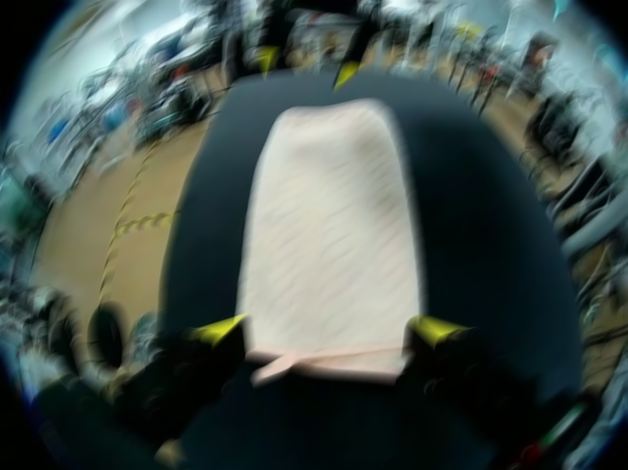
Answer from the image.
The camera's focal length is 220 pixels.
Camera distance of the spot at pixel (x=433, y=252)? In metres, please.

0.227

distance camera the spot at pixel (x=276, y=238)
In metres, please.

0.219

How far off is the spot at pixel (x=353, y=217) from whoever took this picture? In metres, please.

0.222

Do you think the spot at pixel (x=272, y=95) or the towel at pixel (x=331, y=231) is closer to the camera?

towel at pixel (x=331, y=231)

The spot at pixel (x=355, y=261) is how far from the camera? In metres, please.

0.200

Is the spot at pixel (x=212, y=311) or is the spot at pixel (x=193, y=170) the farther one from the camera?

spot at pixel (x=193, y=170)

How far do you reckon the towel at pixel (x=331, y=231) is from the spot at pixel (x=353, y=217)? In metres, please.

0.027

